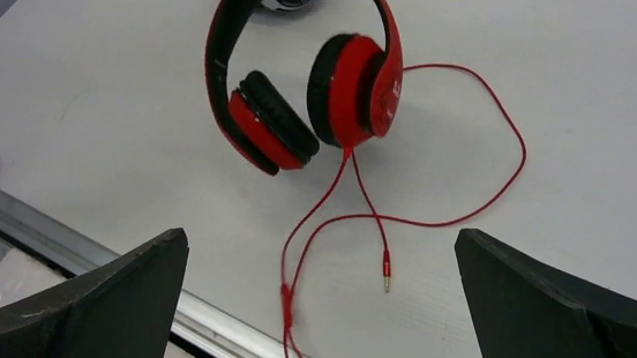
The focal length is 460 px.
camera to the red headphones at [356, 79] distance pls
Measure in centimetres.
approximately 32.5 cm
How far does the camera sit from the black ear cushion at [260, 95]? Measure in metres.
approximately 0.335 m
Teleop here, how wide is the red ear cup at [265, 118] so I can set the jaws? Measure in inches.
approximately 1.5 in
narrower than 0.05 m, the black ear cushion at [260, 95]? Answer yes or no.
yes
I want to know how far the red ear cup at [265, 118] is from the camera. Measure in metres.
approximately 0.329 m
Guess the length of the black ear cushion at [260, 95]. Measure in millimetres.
approximately 78 mm
